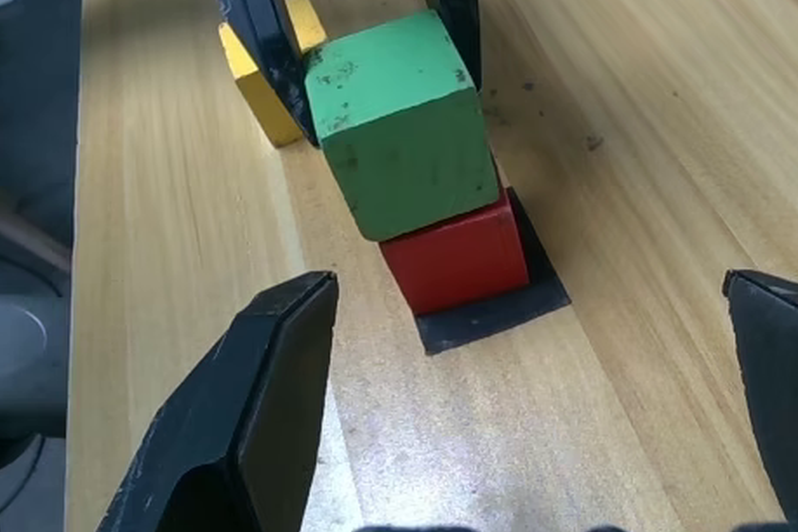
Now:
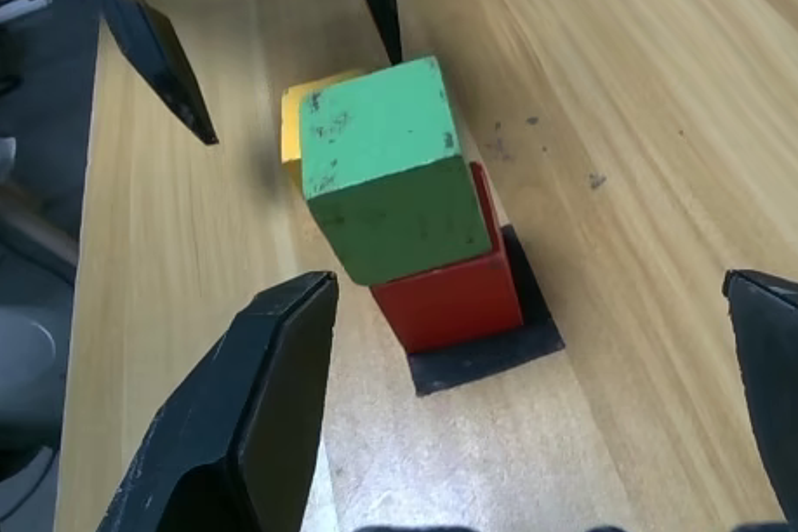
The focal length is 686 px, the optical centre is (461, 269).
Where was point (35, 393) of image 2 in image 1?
[28, 380]
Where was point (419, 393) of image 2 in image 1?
[429, 353]
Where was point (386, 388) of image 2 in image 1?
[396, 349]
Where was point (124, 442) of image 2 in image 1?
[132, 412]
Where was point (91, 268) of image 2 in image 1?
[88, 246]
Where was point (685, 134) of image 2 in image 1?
[679, 95]
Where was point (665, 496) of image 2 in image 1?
[675, 439]
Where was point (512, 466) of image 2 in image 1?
[524, 418]
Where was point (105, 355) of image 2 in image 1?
[108, 329]
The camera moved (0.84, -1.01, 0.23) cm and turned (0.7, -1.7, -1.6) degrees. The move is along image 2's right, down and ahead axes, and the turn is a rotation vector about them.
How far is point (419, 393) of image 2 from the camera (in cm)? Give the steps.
Match in image 1: (429, 353)
Lens distortion: small
With the camera's turn undone = (429, 353) rotated by (-0.7, 1.7, 1.6) degrees = (447, 361)
Disparity in y = 361 - 393 = -32 px
Pixels from centre = 361 - 269 = 92 px
Depth = (focal length * move down - pixels from centre * move ahead) / disparity = (686 * (-1.01) - 92 * 0.23) / (-32) = (-692.86 - 21.16) / (-32) = -714.02 / (-32) = 22.3 cm
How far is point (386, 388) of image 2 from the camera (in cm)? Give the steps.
Match in image 1: (396, 349)
Lens distortion: small
With the camera's turn undone = (396, 349) rotated by (-0.7, 1.7, 1.6) degrees = (414, 356)
Disparity in y = 356 - 388 = -32 px
Pixels from centre = 356 - 269 = 87 px
Depth = (focal length * move down - pixels from centre * move ahead) / disparity = (686 * (-1.01) - 87 * 0.23) / (-32) = (-692.86 - 20.01) / (-32) = -712.87 / (-32) = 22.3 cm
